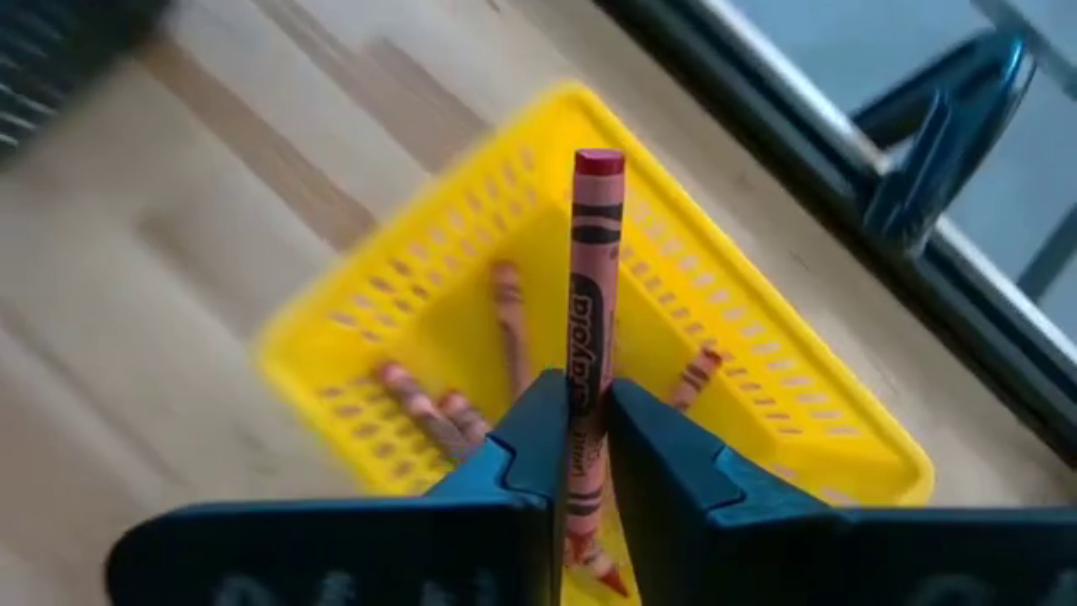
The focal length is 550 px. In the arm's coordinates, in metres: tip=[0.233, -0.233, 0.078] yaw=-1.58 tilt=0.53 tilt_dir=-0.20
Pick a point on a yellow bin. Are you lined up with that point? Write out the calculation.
Yellow bin: pixel (724, 364)
Where the gripper would land: (551, 394)
Gap right in the picture ≈ 0.060 m
Gap up in the picture ≈ 0.011 m
Picture right, in the arm's axes = (cos(yaw), sin(yaw)) = (cos(-1.58), sin(-1.58)) = (-0.009, -1.000)
Picture up, in the arm's axes = (-sin(yaw), cos(yaw)) = (1.000, -0.009)
Move = gap right × picture right + gap up × picture up = 0.060 × (-0.009, -1.000) + 0.011 × (1.000, -0.009) = (0.010, -0.060) m
Goal = tip + move = (0.233, -0.233) + (0.010, -0.060) = (0.243, -0.293) m
Length of the move = √(0.010² + (-0.060)²) = 0.061 m
Lined up (within 0.02 m)? 0.061 ≥ 0.02, so no
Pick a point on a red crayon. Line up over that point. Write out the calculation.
Red crayon: pixel (588, 276)
Where the gripper would land: (551, 394)
Gap right in the picture ≈ -0.006 m, ignoring height (the point only appears right of the landing spot because of the viewpoint)
Gap up in the picture ≈ 0.019 m
Picture right, in the arm's axes = (cos(yaw), sin(yaw)) = (cos(-1.58), sin(-1.58)) = (-0.009, -1.000)
Picture up, in the arm's axes = (-sin(yaw), cos(yaw)) = (1.000, -0.009)
Move = gap right × picture right + gap up × picture up = -0.006 × (-0.009, -1.000) + 0.019 × (1.000, -0.009) = (0.019, 0.006) m
Goal = tip + move = (0.233, -0.233) + (0.019, 0.006) = (0.252, -0.227) m
Length of the move = √(0.019² + 0.006²) = 0.01992 m
Lined up before the move (within 0.02 m)? 0.01992 < 0.02, so yes
